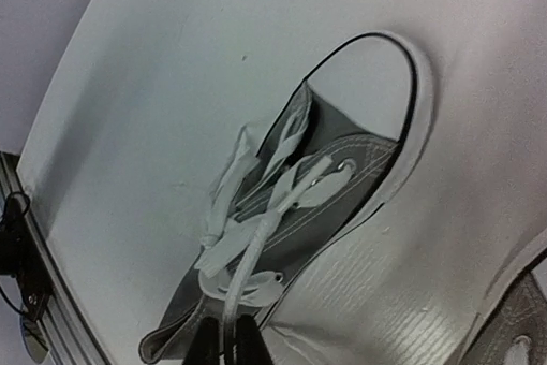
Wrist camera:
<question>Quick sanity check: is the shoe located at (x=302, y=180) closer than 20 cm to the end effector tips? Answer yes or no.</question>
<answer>Yes.</answer>
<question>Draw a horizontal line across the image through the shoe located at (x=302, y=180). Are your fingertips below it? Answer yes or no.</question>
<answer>Yes.</answer>
